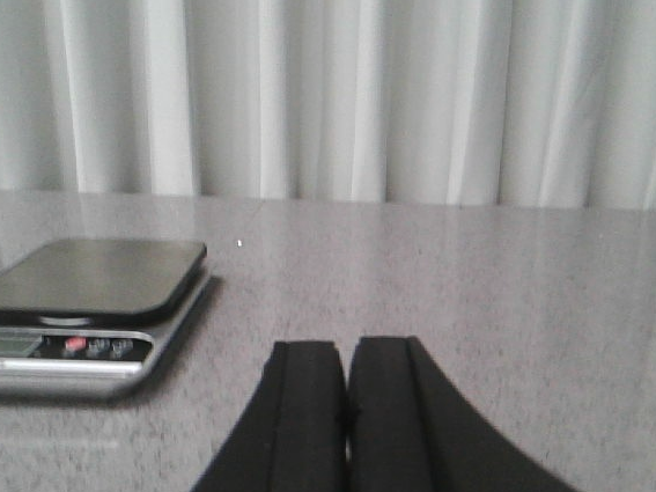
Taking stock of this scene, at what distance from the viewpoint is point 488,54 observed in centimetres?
72.4

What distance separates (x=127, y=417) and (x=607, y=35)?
2.349ft

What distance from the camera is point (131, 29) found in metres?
0.772

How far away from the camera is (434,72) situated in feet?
2.468

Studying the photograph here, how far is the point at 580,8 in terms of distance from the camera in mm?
701

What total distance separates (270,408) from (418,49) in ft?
2.391

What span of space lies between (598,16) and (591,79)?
0.250ft

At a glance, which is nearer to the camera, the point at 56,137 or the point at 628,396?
the point at 628,396

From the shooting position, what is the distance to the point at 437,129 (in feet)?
2.551

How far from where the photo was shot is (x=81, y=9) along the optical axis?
0.742 m

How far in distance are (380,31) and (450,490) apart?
0.726 metres

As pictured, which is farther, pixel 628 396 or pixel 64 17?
pixel 64 17

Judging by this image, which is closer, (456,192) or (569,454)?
(569,454)

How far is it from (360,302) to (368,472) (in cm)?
39.8

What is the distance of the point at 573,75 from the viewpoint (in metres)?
0.732

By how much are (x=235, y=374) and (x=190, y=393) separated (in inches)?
1.24

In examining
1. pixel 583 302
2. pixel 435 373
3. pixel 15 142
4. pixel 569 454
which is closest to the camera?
pixel 435 373

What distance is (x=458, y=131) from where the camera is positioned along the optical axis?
2.511 ft

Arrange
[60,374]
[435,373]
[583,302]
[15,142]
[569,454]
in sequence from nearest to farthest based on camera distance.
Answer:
[435,373] < [569,454] < [60,374] < [583,302] < [15,142]

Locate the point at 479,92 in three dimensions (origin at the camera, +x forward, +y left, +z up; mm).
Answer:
(739, -198, 201)

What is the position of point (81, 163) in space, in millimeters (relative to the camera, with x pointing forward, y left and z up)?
(817, 351, 117)

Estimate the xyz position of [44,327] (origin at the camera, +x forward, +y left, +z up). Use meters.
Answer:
(0.373, 0.182, -0.052)

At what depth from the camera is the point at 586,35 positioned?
713mm
